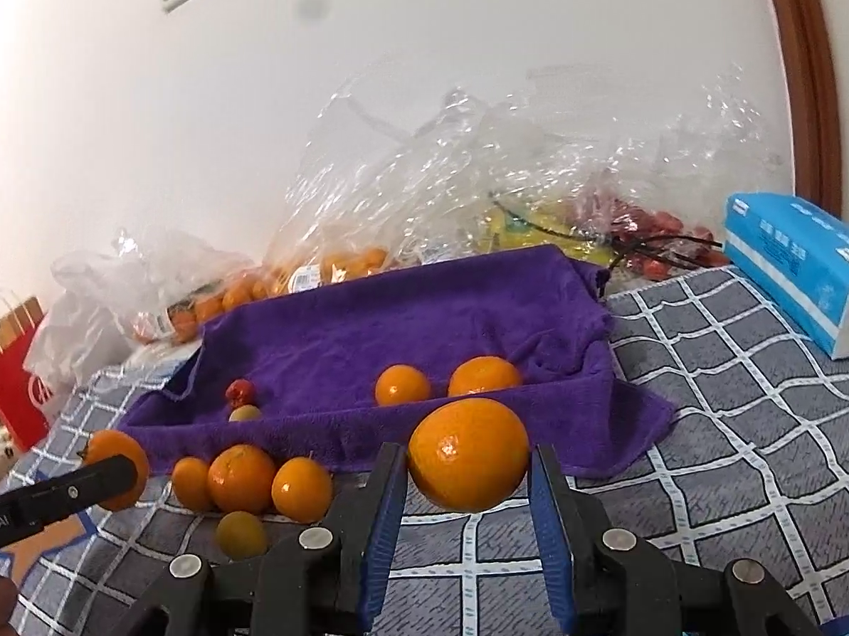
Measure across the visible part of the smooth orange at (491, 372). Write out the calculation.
True size ≈ 3.6 cm
Opposite edges: (450, 378), (517, 369)
Size in pixels = √((517 − 450)² + (378 − 369)²) = 68 px
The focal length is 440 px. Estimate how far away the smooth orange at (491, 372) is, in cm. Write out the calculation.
Distance = focal length × true size / size in pixels = 440 × 3.6 / 68 = 23.3 cm
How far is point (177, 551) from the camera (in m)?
0.19
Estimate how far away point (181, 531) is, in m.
0.20
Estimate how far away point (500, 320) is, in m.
0.34
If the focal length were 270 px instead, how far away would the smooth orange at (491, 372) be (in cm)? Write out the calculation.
Distance = focal length × true size / size in pixels = 270 × 3.6 / 68 = 14.3 cm
